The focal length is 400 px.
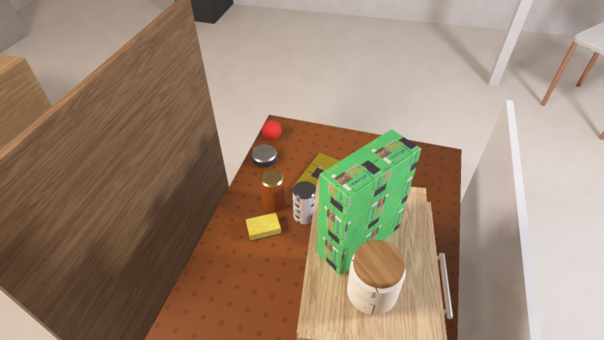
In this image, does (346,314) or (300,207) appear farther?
(300,207)

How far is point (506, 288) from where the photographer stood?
896 millimetres

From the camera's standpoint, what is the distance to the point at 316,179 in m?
1.272

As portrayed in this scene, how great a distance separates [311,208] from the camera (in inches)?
43.96

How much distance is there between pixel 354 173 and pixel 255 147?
2.639ft

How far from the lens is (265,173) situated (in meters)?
1.140

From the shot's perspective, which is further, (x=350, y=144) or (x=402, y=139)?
(x=350, y=144)

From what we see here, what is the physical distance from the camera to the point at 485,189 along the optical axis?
1253mm

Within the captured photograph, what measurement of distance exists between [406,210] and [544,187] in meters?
1.628

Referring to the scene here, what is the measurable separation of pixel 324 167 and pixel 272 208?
0.787 feet

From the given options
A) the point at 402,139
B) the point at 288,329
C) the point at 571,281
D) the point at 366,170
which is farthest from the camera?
the point at 571,281

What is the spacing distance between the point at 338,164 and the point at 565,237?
68.26 inches

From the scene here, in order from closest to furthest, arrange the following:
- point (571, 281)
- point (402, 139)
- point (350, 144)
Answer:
point (402, 139) < point (350, 144) < point (571, 281)

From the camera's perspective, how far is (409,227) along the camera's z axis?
30.21 inches

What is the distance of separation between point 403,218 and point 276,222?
0.445 meters

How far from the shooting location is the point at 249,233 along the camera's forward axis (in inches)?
43.62

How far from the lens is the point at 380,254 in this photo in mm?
611

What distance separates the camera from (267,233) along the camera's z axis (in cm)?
112.1

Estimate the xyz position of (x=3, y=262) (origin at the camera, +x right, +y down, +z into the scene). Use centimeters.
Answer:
(-60.6, 18.7, 81.3)

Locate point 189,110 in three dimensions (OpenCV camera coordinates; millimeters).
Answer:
(-399, -210, 1424)

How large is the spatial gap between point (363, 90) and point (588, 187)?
1.361m

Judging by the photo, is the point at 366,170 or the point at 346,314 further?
the point at 346,314

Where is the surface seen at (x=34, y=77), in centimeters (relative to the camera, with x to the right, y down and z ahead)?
(-126.9, -43.6, 189.8)
